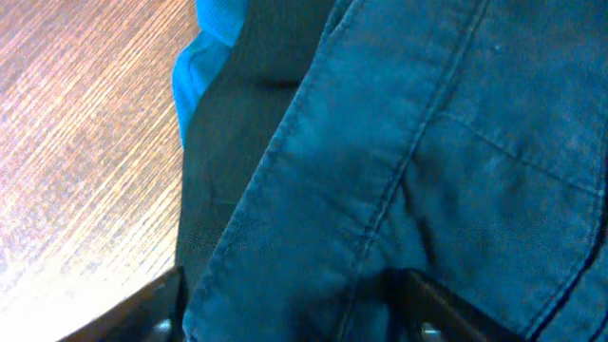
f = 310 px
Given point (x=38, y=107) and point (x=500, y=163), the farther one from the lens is point (x=38, y=107).
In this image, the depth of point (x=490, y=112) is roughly twelve centimetres.
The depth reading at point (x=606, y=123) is eleven centimetres.
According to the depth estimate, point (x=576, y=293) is eleven centimetres from the camera.
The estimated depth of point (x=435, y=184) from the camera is eleven centimetres.
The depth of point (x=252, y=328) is ten centimetres.
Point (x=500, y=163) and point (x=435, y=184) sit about three centimetres from each other.
